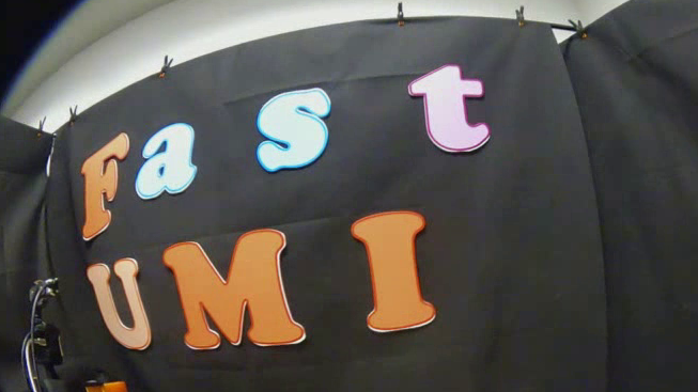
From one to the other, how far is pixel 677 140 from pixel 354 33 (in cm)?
87.8

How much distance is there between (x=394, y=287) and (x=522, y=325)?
1.095 ft

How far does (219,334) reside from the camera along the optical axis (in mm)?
779

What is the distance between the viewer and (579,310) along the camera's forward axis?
2.201 ft

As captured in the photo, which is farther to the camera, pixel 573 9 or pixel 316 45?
pixel 573 9

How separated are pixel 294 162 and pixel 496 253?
54.1 cm

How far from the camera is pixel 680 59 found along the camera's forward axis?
1.466ft

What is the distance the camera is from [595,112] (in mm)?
744

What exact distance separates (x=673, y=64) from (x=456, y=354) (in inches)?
38.45

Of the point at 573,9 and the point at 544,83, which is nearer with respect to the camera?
the point at 544,83

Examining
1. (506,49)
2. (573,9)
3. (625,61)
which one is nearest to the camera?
(625,61)

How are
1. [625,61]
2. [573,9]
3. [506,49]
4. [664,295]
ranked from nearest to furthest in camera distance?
[664,295] < [625,61] < [506,49] < [573,9]

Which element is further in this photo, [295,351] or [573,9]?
[573,9]

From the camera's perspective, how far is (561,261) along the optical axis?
70.1 centimetres

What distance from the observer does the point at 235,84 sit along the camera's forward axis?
2.911 feet

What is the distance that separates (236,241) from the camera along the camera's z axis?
0.802 metres

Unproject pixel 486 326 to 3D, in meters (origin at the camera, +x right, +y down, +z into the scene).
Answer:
(0.315, 0.349, 0.700)

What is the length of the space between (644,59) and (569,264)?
0.666 meters

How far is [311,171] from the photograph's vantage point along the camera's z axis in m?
0.809

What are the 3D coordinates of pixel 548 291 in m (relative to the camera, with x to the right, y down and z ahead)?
(0.480, 0.258, 0.693)

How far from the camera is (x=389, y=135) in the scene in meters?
0.806

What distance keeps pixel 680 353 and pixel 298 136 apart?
107.4 centimetres

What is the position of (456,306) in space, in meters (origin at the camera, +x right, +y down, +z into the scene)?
(0.242, 0.288, 0.718)
